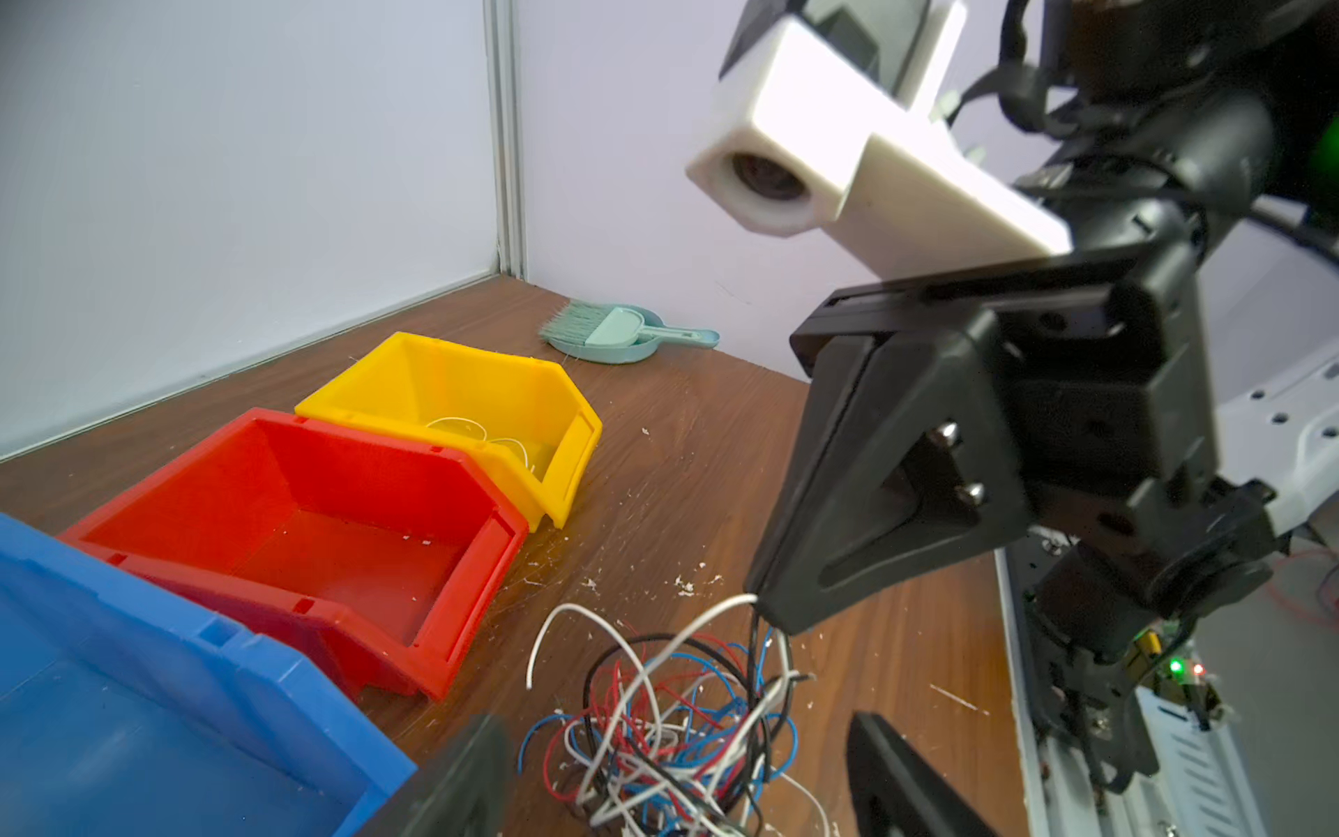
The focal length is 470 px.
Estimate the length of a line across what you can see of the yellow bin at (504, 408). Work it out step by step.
Physical size ~ 18.8 cm
Edge pixels: (364, 358), (585, 468)
Size in the image = sqrt((585 - 364)**2 + (468 - 358)**2) = 247 px
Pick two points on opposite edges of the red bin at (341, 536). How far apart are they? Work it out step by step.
Physical size ~ 18.9 cm
Edge pixels: (185, 454), (482, 614)
Size in the image = sqrt((482 - 185)**2 + (614 - 454)**2) = 337 px
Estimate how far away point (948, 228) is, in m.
0.113
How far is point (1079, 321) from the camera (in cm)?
10.4
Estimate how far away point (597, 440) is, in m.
0.412
